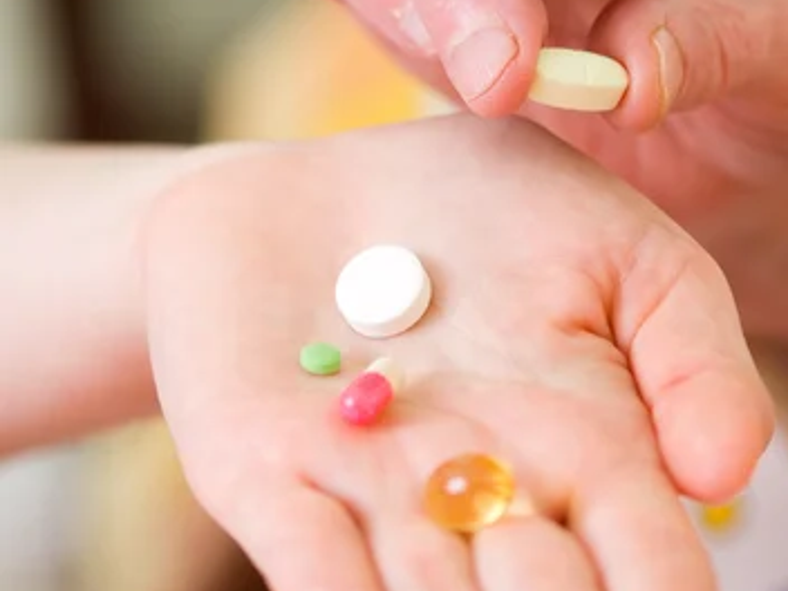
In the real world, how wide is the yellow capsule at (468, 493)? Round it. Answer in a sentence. The span of the yellow capsule at (468, 493) from edge to edge is 1 cm.
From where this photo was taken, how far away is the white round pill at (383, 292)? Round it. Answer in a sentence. Looking through the camera, the white round pill at (383, 292) is about 34 cm away.
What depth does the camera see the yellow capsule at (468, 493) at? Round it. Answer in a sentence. The depth of the yellow capsule at (468, 493) is 31 cm.
